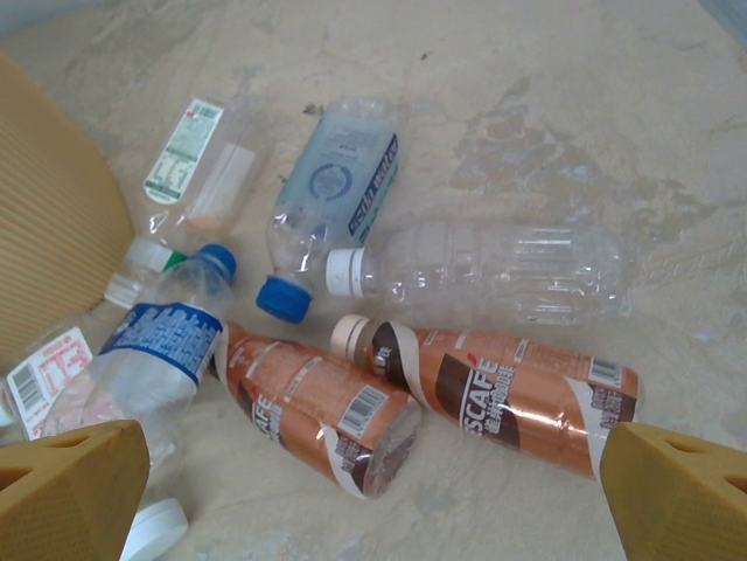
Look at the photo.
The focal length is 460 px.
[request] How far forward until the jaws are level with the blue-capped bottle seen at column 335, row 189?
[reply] 21.5cm.
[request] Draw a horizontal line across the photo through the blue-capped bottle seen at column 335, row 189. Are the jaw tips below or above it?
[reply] Below.
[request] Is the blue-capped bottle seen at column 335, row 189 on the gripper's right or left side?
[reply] Left.
